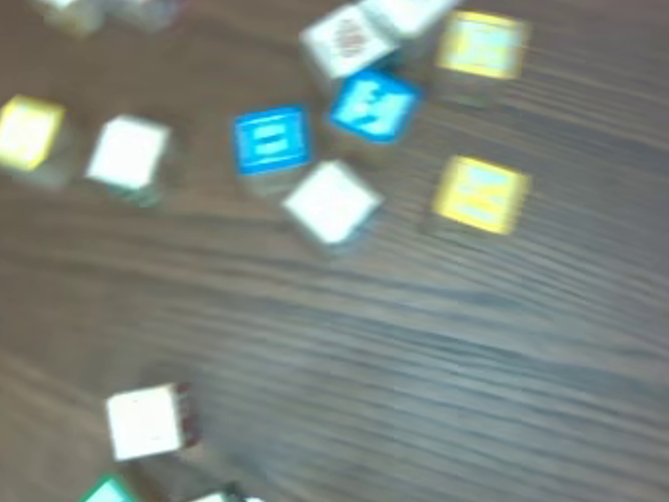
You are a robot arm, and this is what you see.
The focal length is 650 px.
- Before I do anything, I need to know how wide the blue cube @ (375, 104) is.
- about 0.034 m
